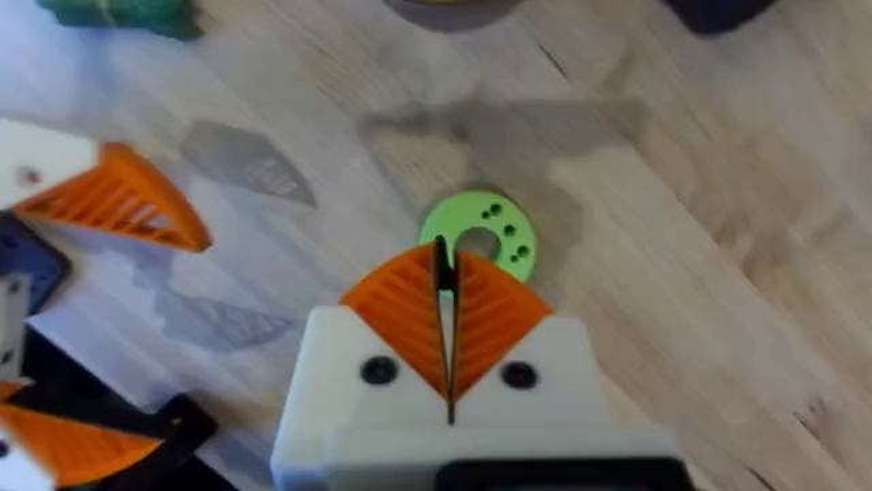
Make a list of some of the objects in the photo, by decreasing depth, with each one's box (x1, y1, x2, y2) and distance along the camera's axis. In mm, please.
1. dark blue object: [0, 213, 71, 315]; 388 mm
2. green plastic ring: [420, 191, 537, 282]; 372 mm

